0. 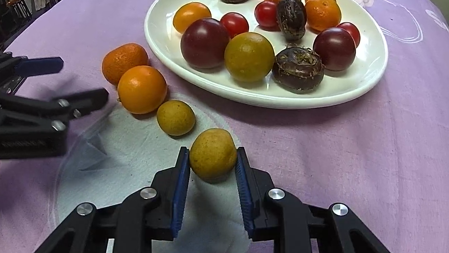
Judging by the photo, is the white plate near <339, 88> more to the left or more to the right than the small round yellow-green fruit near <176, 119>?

Right.

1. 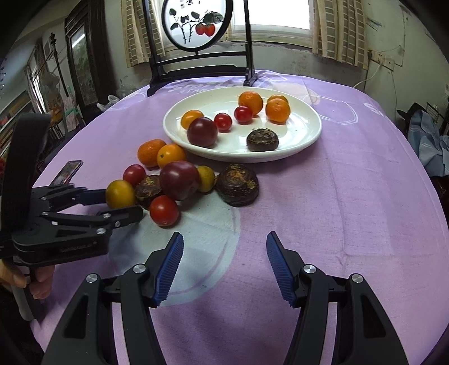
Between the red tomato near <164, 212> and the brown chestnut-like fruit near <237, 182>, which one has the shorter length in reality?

The red tomato.

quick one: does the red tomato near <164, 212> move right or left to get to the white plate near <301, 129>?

Right.

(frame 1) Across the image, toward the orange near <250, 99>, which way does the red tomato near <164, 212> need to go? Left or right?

Right.

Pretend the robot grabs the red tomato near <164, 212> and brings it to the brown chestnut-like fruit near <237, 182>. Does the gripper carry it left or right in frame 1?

Right.

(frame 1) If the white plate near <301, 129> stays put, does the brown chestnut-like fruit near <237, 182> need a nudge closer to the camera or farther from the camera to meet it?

Farther.

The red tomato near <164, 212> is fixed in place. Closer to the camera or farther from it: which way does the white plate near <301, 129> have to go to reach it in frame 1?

Closer.

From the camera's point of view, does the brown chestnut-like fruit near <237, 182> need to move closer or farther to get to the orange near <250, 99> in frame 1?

Farther.

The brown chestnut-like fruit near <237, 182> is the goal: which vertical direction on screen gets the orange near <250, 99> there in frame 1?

Down.

